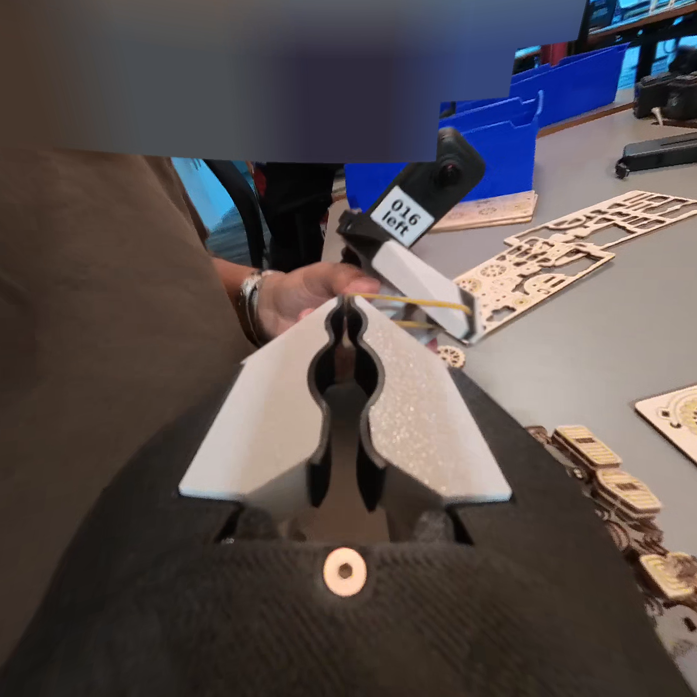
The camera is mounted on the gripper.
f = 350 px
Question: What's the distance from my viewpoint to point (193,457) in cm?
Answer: About 7.2 centimetres

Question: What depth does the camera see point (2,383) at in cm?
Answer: About 10.8 centimetres

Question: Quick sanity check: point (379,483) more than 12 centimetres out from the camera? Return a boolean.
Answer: False

